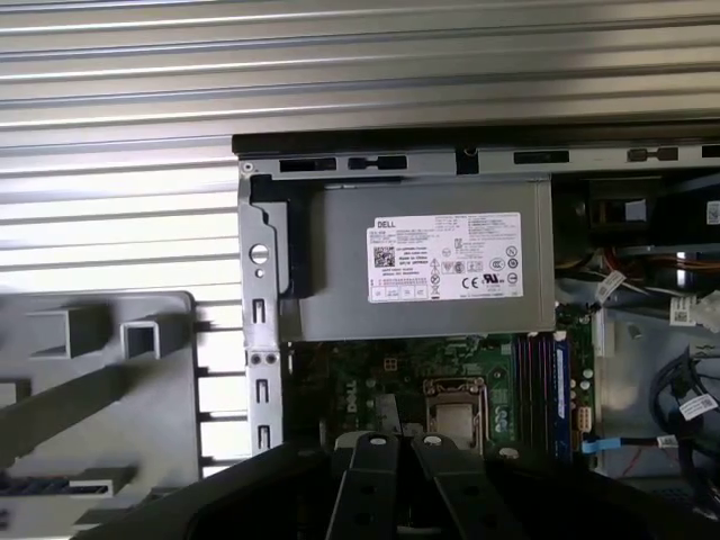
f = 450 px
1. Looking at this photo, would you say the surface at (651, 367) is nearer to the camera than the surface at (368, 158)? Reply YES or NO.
NO
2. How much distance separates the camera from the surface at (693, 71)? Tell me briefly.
Looks like 14.3 inches.
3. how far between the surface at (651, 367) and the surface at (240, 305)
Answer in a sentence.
The distance is about 14.2 inches.
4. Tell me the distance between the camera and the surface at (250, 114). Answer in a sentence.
It's roughly 14.8 inches from the lens.
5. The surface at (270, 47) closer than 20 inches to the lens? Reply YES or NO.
YES
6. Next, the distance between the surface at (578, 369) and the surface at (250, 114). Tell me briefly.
About 13.7 inches apart.
